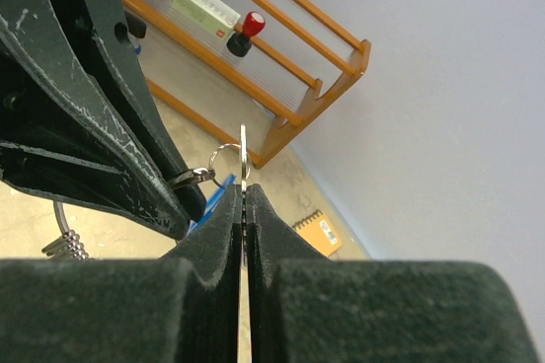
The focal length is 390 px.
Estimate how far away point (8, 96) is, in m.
0.137
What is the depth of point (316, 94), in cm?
71.3
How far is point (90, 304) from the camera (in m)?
0.032
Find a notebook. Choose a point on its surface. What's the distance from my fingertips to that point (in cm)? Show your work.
Where the fingertips would meet: at (244, 191), depth ≈ 15.0 cm
Notebook: at (316, 229), depth ≈ 76.6 cm
Forward = object depth − fingertip depth = 76.6 − 15.0 = 61.6 cm
Right of the fingertips ≈ 13.7 cm
Down from the fingertips ≈ 14.0 cm
Straight-line distance = √(forward² + right² + down²) = √(61.6² + 13.7² + 14.0²) = 64.6 cm
